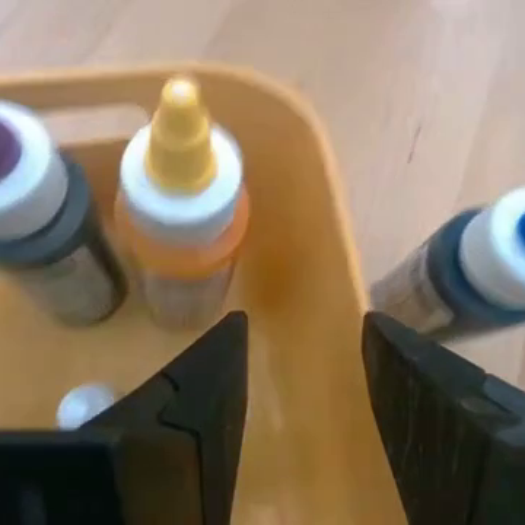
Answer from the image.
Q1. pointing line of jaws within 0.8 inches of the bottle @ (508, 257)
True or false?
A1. false

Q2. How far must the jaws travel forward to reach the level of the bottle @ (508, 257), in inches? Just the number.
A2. 0.4

